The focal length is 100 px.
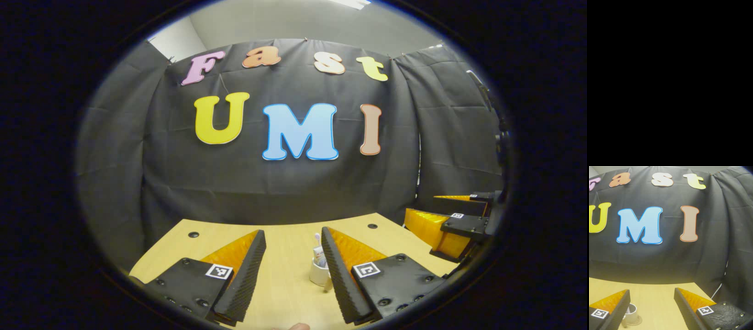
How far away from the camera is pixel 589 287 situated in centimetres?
41.7

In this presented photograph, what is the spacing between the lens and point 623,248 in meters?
0.652

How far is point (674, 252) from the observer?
70.1 centimetres

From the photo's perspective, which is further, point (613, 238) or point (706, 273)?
point (706, 273)

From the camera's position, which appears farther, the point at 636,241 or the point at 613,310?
the point at 636,241

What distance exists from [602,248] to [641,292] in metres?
0.512

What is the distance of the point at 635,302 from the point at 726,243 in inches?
33.90

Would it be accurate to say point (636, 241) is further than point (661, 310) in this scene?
Yes

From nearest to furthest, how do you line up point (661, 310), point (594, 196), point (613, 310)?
point (613, 310)
point (661, 310)
point (594, 196)

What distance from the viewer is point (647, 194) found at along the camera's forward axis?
24.81 inches

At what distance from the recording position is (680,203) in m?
0.672

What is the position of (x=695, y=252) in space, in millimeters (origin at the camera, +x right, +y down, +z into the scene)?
(199, 38, 731)

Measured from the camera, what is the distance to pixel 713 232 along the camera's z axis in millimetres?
716

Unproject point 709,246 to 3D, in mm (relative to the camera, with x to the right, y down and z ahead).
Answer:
(319, -12, 722)

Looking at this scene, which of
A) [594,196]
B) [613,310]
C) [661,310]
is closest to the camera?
[613,310]

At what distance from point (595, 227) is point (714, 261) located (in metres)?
1.077

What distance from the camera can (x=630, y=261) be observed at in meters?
0.667

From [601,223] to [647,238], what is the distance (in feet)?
1.432

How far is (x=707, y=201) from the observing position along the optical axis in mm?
698

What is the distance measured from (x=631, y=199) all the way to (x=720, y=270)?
1.029 meters

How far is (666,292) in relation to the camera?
0.585m

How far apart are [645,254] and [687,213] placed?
1.579ft

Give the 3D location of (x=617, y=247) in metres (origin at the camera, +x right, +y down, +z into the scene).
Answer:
(-0.413, -0.010, 0.644)
